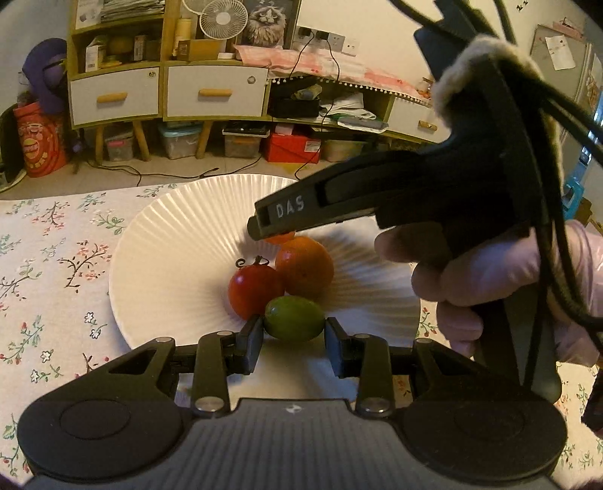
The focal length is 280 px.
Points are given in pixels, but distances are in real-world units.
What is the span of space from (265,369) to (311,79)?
1036 millimetres

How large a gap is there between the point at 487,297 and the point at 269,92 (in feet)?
3.398

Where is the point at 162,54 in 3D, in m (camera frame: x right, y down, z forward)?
(-0.449, -0.701, 0.699)

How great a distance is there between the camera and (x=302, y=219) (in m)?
0.113

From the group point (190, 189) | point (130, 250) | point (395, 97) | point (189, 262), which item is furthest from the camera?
point (395, 97)

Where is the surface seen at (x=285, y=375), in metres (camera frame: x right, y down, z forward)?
(-0.004, 0.061, 0.138)

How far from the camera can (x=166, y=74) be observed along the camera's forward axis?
74.1cm

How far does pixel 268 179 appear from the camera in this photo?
25.2cm

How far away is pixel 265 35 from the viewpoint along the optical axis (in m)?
0.913

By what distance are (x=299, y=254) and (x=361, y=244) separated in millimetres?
67

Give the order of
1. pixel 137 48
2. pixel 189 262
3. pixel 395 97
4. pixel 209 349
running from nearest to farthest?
pixel 209 349
pixel 189 262
pixel 137 48
pixel 395 97

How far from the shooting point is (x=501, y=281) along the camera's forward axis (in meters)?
0.069

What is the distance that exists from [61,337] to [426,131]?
1.444m

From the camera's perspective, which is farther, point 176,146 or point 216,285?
point 176,146

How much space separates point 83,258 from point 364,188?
23.0 centimetres

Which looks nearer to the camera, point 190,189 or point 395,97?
point 190,189

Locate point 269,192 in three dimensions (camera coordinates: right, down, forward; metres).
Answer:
(-0.022, -0.060, 0.249)

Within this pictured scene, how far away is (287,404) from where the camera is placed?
6.2cm

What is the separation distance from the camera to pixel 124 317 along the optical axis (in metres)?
0.126

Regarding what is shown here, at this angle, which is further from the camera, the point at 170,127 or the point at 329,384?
the point at 170,127

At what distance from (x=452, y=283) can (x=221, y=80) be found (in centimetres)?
101.4

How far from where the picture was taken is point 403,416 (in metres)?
0.053

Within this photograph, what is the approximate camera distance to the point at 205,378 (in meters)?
0.072
